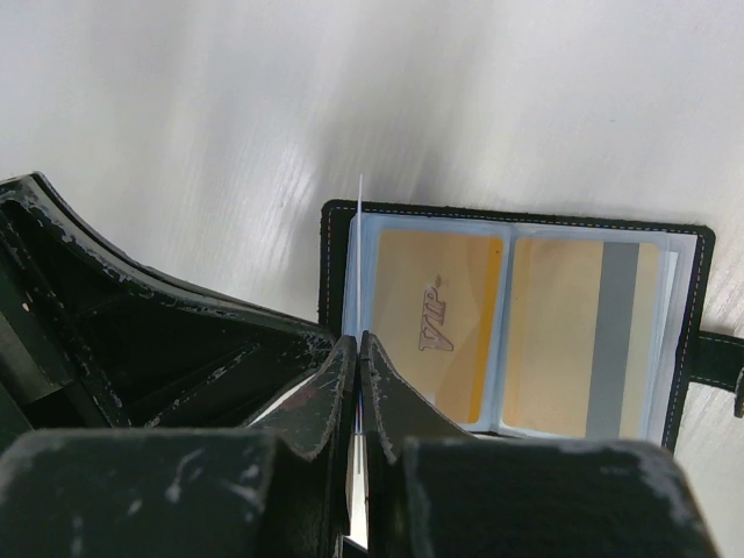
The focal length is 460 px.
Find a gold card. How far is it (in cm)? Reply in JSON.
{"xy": [437, 278], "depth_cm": 19.1}
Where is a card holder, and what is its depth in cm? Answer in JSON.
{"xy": [606, 290], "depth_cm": 18.6}
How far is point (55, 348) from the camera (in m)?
0.115
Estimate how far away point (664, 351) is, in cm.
18.6
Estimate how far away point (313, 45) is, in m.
0.222
